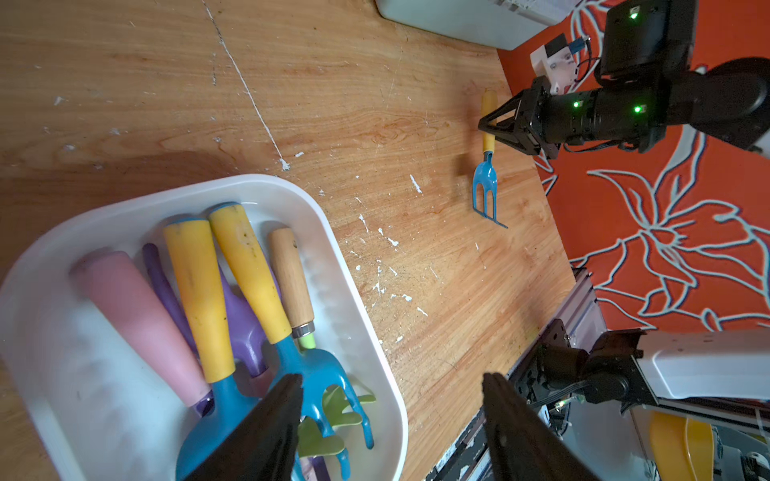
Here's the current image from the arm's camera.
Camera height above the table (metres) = 0.261
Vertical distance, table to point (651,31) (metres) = 0.238
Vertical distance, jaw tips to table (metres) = 0.175
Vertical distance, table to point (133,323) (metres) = 0.037
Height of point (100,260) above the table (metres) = 0.043
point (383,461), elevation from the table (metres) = 0.050
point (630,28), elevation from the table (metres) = 0.225
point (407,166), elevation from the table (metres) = 0.000
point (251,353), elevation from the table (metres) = 0.023
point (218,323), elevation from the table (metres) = 0.041
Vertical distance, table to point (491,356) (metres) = 0.000
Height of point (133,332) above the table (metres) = 0.036
